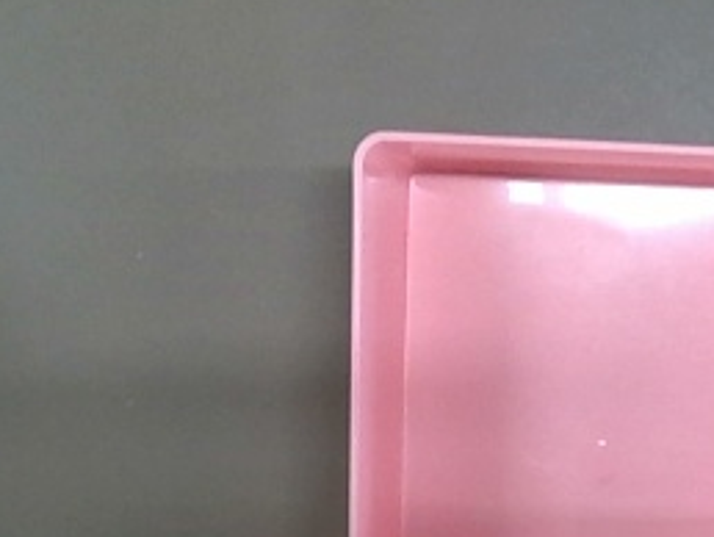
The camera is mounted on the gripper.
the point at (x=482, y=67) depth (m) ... 0.585
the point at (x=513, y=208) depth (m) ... 0.585
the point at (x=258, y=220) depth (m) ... 0.612
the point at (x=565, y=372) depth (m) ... 0.583
